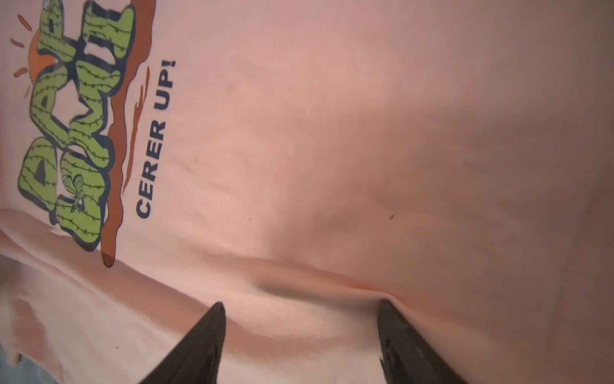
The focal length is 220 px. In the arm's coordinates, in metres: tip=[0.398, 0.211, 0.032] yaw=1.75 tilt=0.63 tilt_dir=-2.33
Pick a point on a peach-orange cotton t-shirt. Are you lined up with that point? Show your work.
Peach-orange cotton t-shirt: pixel (295, 162)
Spot straight below the gripper: (311, 298)
Error right in the image ~ -0.007 m
Error up in the image ~ 0.064 m
Image right, in the arm's axes = (cos(yaw), sin(yaw)) = (cos(1.75), sin(1.75)) = (-0.178, 0.984)
Image up, in the arm's axes = (-sin(yaw), cos(yaw)) = (-0.984, -0.178)
Move = error right * image right + error up * image up = -0.007 * (-0.178, 0.984) + 0.064 * (-0.984, -0.178) = (-0.062, -0.018) m
Target = tip + move = (0.398, 0.211) + (-0.062, -0.018) = (0.336, 0.193) m
Distance to move = sqrt((-0.062)**2 + (-0.018)**2) = 0.065 m
Lined up (within 0.02 m)? 0.065 >= 0.02, so no
